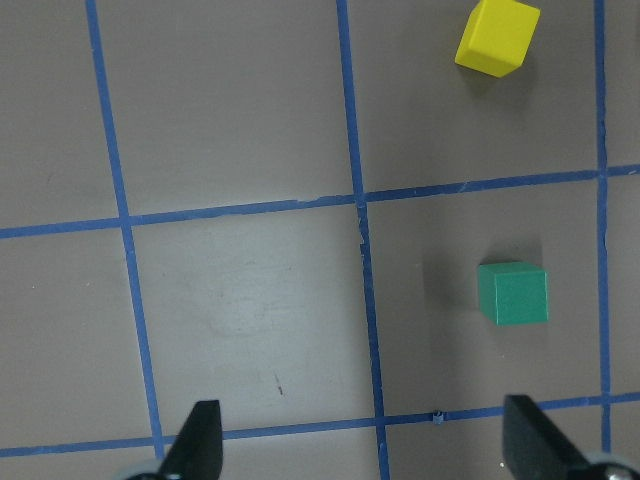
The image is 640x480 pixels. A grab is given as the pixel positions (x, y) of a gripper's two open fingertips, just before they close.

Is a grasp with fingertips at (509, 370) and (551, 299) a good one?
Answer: No

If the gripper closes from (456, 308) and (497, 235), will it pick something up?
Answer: No

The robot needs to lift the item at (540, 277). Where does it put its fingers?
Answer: [[464, 293], [552, 285]]

